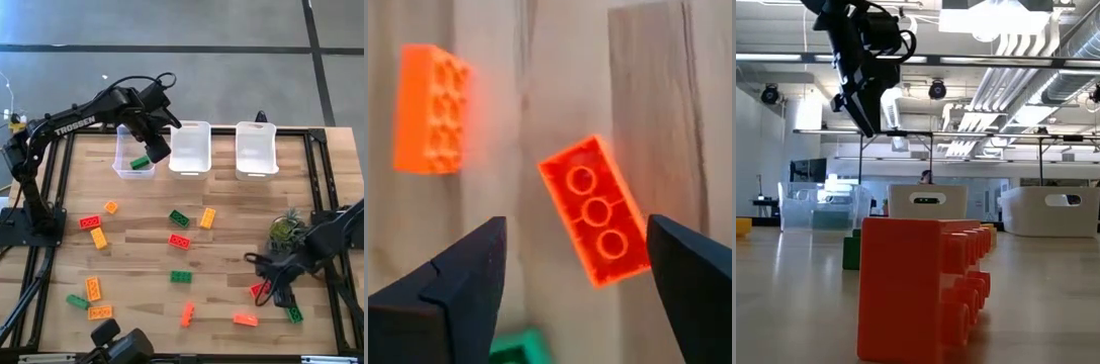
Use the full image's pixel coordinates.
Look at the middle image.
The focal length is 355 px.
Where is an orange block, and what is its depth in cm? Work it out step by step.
Location: (429, 108)
Endpoints: (427, 174), (438, 46)
Span in pixels = √((438 - 427)² + (174 - 46)²) = 128 px
Physical span ≈ 6.4 cm
Depth = focal length × physical span / span in pixels = 355 × 6.4 / 128 = 17.8 cm
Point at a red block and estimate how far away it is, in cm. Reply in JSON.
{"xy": [597, 211], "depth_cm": 15.9}
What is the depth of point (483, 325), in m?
0.08
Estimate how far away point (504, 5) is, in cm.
19.3
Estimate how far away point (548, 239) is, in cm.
18.9
